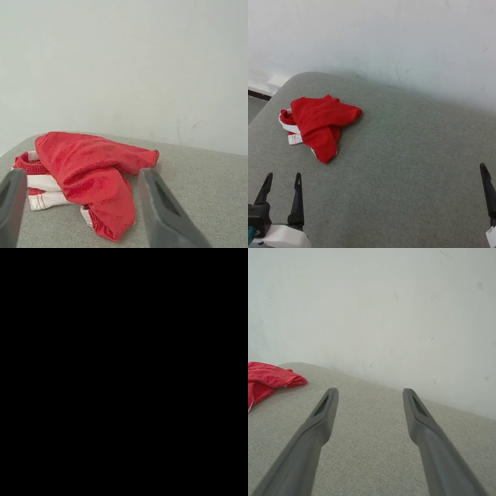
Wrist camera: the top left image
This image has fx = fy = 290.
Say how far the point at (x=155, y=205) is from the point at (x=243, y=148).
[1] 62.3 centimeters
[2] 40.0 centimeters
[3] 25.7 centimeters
[1] 62.3 centimeters
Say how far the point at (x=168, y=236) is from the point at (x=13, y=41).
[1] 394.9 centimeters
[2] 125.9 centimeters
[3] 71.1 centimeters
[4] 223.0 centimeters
[3] 71.1 centimeters
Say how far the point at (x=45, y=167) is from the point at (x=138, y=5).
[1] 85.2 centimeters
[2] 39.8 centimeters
[2] 39.8 centimeters
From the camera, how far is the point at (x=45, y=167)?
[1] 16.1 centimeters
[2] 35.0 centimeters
[2] 35.0 centimeters
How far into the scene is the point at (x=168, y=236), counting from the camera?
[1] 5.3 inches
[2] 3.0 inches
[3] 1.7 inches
[2] 3.0 inches
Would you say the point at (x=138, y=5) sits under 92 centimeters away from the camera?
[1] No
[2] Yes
[2] Yes
